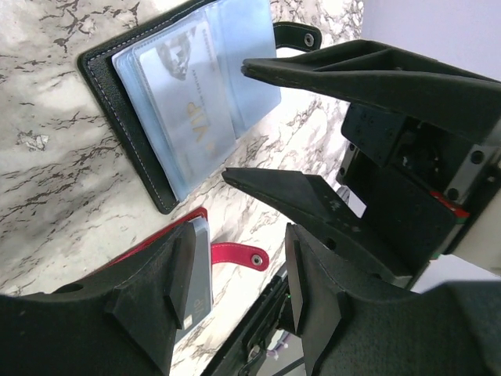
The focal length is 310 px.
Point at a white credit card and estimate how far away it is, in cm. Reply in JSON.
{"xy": [180, 68], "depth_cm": 17.2}
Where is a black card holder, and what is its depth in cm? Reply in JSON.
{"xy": [96, 68], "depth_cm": 14.0}
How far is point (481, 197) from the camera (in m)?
0.138
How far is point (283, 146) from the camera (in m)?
0.342
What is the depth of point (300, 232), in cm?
12.8
